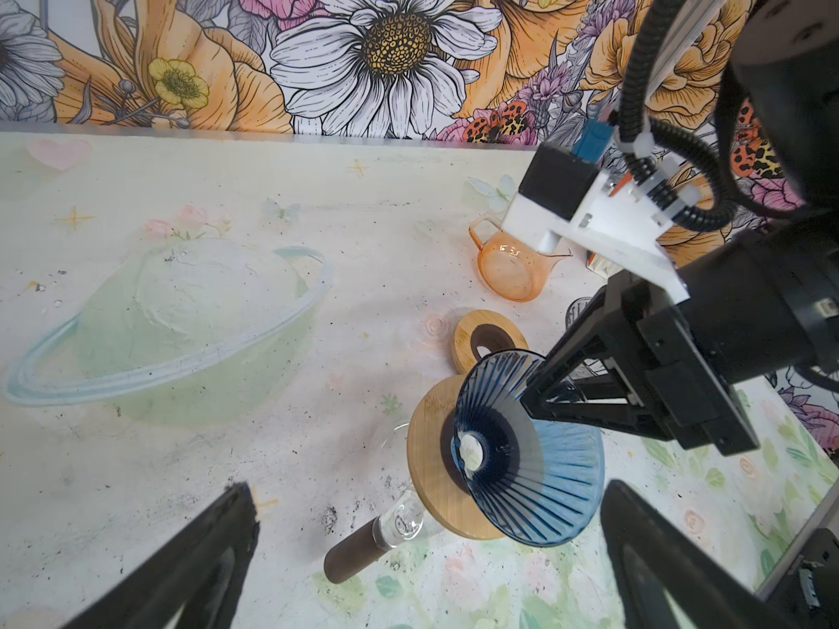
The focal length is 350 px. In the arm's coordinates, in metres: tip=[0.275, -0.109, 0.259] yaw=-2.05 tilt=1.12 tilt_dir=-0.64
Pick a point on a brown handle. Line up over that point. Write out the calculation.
Brown handle: at (356, 551)
Where the gripper would land: (339, 552)
Offset right in the image ≈ 0.009 m
Offset up in the image ≈ 0.000 m
Image right, in the arm's axes = (cos(yaw), sin(yaw)) = (cos(-2.05), sin(-2.05)) = (-0.461, -0.887)
Image up, in the arm's axes = (-sin(yaw), cos(yaw)) = (0.887, -0.461)
Move = offset right × image right + offset up × image up = 0.009 × (-0.461, -0.887) + 0.000 × (0.887, -0.461) = (-0.004, -0.008) m
Goal = tip + move = (0.275, -0.109) + (-0.004, -0.008) = (0.271, -0.117) m
Length of the move = √((-0.004)² + (-0.008)²) = 0.009 m
Lined up to begin with (within 0.02 m)? 0.009 < 0.02, so yes
